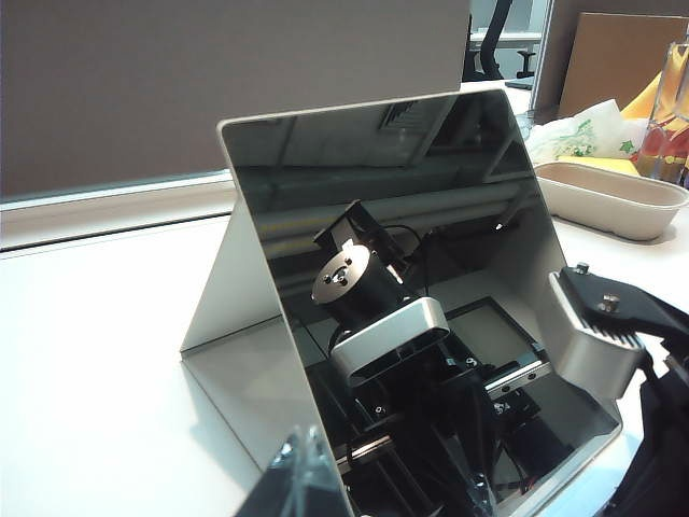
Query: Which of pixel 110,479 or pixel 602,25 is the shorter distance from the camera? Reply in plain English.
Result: pixel 110,479
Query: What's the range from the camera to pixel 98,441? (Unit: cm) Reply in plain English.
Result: Roughly 30.1 cm.
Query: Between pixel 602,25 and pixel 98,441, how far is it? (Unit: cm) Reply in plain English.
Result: The distance is about 99.6 cm.
